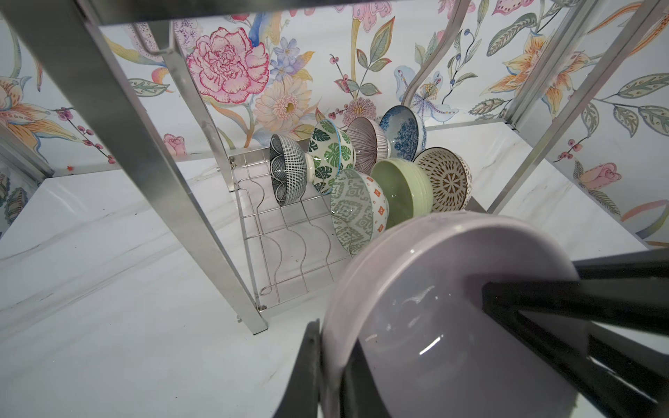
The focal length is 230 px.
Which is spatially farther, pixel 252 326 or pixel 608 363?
pixel 252 326

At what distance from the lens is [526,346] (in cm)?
11.6

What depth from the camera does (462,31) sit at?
1.718 feet

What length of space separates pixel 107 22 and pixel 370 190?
262 millimetres

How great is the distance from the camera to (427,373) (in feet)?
0.42

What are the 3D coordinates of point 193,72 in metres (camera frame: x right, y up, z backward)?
(-0.272, 0.242, -0.464)

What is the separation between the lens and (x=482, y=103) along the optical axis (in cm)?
66.9

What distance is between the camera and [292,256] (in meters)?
0.40

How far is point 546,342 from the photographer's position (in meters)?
0.10

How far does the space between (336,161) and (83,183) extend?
20.67 inches

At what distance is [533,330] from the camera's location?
0.11 meters

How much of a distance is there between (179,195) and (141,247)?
14.25 inches

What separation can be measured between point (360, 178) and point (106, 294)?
0.41 m

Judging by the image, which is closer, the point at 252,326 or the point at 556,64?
the point at 252,326

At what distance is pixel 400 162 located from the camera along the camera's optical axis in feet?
1.10

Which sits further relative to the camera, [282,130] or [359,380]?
[282,130]

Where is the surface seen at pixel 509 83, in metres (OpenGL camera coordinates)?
(0.483, 0.303, -0.635)

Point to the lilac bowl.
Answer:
(452, 307)
